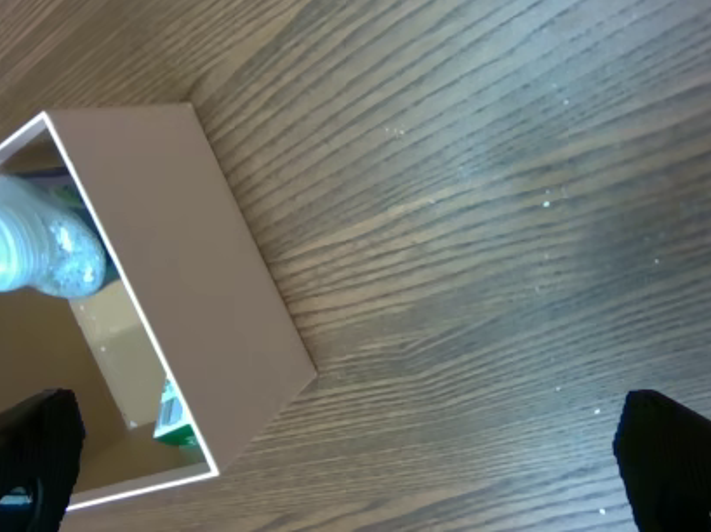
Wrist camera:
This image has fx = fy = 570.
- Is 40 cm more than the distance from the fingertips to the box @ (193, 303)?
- Yep.
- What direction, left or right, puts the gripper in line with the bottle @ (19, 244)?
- Left.
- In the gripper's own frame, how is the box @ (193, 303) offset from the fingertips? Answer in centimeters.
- 7.5 cm left, 8.7 cm down, 16.9 cm forward.
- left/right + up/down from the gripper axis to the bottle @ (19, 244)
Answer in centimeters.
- 14.7 cm left, 4.6 cm down.
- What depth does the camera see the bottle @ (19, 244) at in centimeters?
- 25.5 cm.
